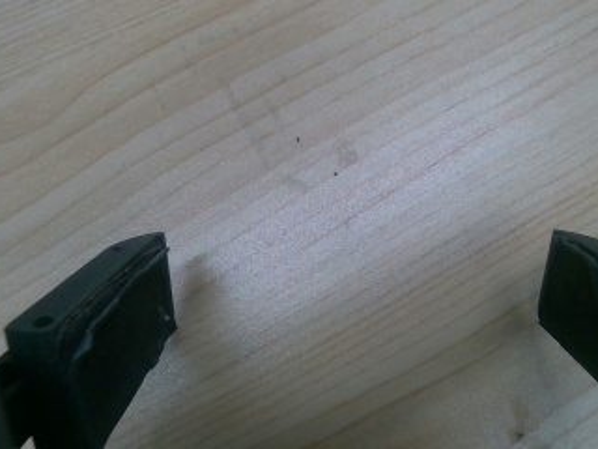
By my estimate, the spot at pixel [393, 212] is 11 centimeters from the camera.
Looking through the camera, the spot at pixel [107, 146] is about 12 centimeters away.
Seen from the camera, the spot at pixel [109, 36] lies at a depth of 13 centimeters.
By my estimate, the spot at pixel [170, 253] is 11 centimeters from the camera.
